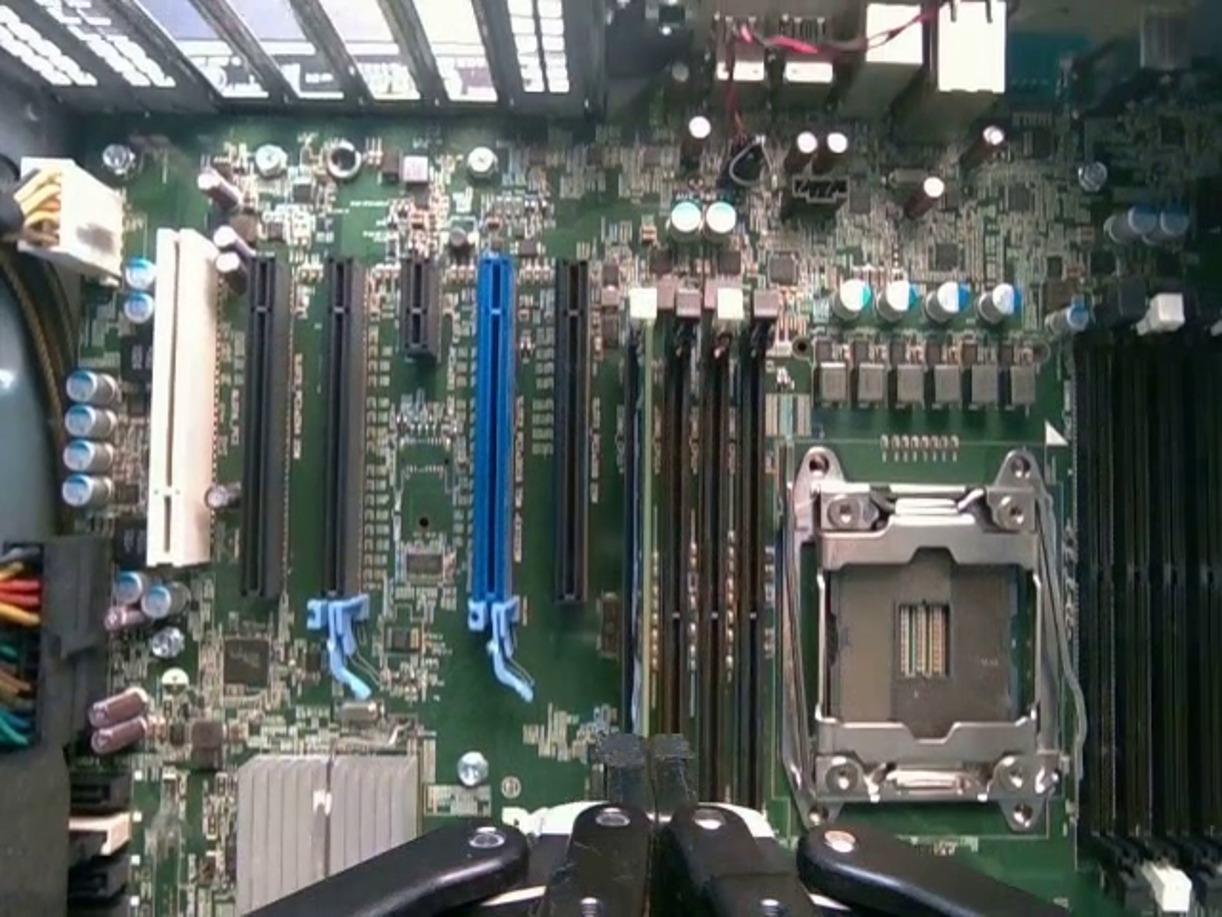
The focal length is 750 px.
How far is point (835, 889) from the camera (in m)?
0.083
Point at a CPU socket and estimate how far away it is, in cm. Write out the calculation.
Location: (930, 705)
Opposite edges: (919, 801), (925, 486)
Apparent size = √((925 − 919)² + (801 − 486)²) = 315 px
Real size ≈ 8.4 cm
Depth = focal length × real size / apparent size = 750 × 8.4 / 315 = 20.0 cm
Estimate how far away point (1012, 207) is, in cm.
21.0
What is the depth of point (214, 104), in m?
0.203
